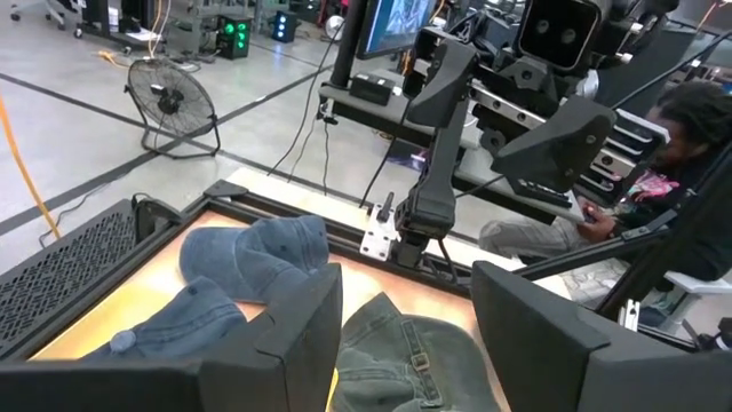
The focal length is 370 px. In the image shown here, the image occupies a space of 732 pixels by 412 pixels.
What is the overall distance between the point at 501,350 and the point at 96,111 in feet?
11.27

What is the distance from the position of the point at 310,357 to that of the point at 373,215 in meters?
0.70

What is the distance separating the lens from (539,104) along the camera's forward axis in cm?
25.7

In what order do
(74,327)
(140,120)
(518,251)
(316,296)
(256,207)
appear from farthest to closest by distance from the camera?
(140,120)
(518,251)
(256,207)
(74,327)
(316,296)

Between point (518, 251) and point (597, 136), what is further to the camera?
point (518, 251)

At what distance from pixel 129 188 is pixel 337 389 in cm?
216.8

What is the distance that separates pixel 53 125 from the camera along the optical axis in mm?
2422

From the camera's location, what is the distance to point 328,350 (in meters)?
0.09

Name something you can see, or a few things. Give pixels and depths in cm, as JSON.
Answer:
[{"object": "person", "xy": [686, 126], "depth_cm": 112.9}]

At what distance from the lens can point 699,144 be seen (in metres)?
1.15

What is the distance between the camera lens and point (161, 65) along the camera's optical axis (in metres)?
2.31

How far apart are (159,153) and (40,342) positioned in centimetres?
243.4

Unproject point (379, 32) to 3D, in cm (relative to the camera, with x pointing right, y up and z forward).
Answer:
(2.7, 47.3, 98.4)

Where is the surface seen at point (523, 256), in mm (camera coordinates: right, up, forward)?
(651, -198, 1558)

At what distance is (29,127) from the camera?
7.616ft

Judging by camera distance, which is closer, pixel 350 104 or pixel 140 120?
pixel 350 104

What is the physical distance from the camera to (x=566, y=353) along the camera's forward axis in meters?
0.06

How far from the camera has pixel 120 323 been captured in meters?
0.43
